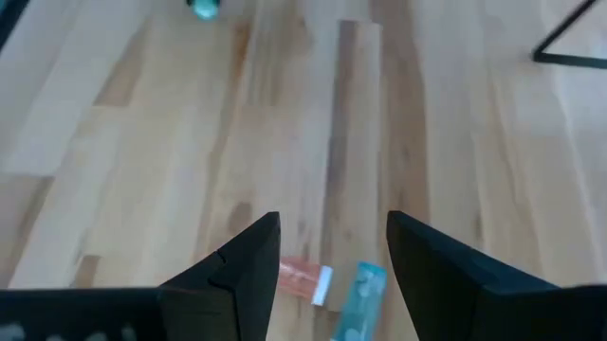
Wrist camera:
State the gripper-frame displacement from the fingertips to the pale blue bottle at 359,298. A rough figure will do. Reply in plain English.

2 centimeters right, 10 centimeters down and 7 centimeters forward, relative to the hand.

How far off are the gripper fingertips from the pink bottle at 302,280? A rough figure will do. Answer in a sentence.

Distance is 14 centimeters.

